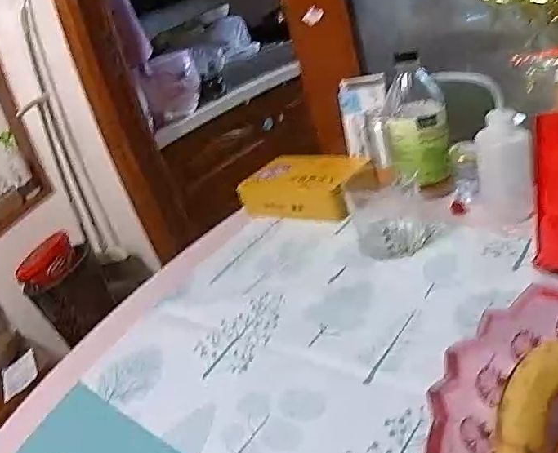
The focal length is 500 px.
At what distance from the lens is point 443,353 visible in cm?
39.3

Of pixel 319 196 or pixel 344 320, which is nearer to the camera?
pixel 344 320

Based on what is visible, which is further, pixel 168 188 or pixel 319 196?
pixel 168 188

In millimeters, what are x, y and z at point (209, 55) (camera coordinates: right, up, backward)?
(-268, 603, -1673)

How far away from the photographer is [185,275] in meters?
0.67

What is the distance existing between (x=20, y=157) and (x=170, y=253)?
2.332ft

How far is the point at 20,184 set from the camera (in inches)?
63.89

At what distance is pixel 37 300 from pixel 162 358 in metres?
1.11

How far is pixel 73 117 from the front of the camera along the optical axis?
4.805 ft

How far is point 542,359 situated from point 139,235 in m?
1.43

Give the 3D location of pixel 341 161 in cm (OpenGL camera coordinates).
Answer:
(8.5, 9.5, -71.6)

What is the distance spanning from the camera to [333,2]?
703 millimetres

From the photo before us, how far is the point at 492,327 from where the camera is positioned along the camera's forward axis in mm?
312

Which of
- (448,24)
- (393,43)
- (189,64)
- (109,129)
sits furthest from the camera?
(189,64)

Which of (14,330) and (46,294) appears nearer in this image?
(46,294)

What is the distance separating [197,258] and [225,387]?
280 millimetres

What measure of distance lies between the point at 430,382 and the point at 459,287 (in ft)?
0.42

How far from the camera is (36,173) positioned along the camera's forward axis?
5.420ft

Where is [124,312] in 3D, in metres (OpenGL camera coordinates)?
(-0.212, -0.102, -0.652)

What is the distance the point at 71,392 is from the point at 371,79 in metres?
0.58

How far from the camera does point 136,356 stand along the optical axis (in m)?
0.55

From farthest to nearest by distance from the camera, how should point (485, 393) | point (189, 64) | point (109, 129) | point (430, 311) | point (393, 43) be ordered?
point (189, 64)
point (109, 129)
point (393, 43)
point (430, 311)
point (485, 393)

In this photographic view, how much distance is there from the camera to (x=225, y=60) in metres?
1.70
